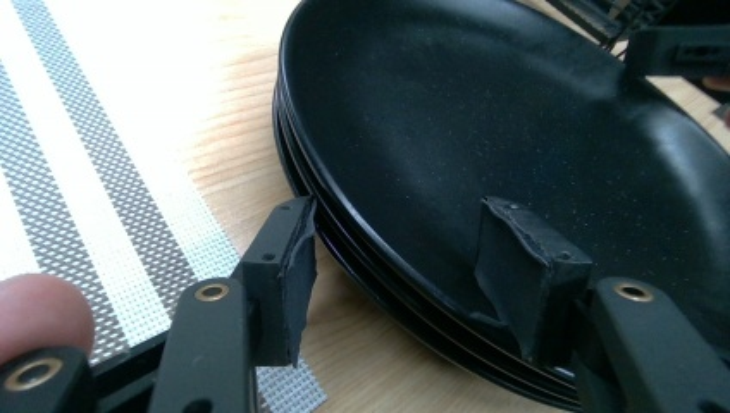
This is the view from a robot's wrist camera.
How far back from the lens is pixel x=565, y=389?
Answer:
About 8.6 cm.
How much distance separates the camera from pixel x=291, y=210?
Answer:
About 8.8 cm.
depth from camera for pixel x=589, y=160
Answer:
About 19.7 cm.
Quick one: depth of pixel x=524, y=116?
Answer:
About 20.0 cm.
Can you tell how far pixel x=248, y=42 is from the camera?
Answer:
About 19.6 cm.
Any idea how far pixel x=565, y=389 is from pixel x=524, y=116?
Answer:
About 15.1 cm.
